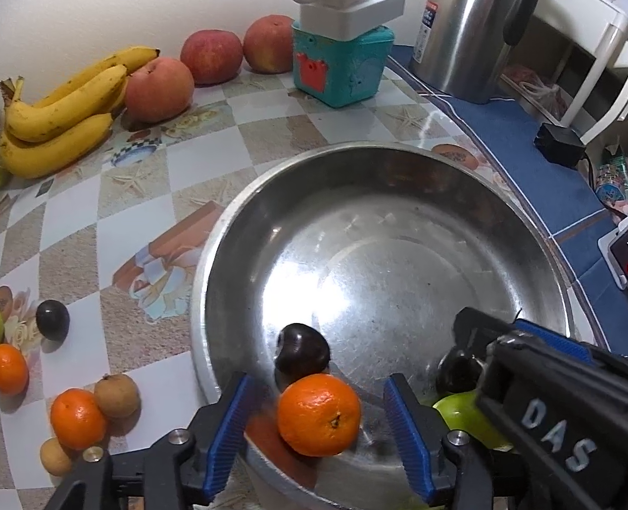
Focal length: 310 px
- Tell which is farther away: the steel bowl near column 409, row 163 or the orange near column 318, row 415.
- the steel bowl
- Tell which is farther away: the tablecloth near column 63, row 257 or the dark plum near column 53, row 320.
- the tablecloth
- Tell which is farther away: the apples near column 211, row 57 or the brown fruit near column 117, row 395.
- the apples
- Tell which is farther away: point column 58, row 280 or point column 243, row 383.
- point column 58, row 280
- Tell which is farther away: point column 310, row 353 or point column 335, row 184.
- point column 335, row 184
